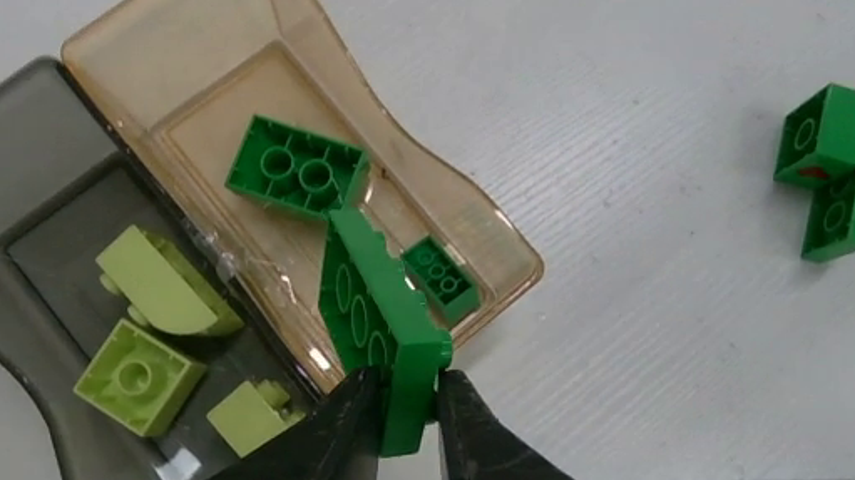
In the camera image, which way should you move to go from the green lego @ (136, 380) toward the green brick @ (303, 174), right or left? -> right
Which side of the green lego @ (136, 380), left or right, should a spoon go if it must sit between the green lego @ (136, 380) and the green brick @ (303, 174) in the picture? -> right
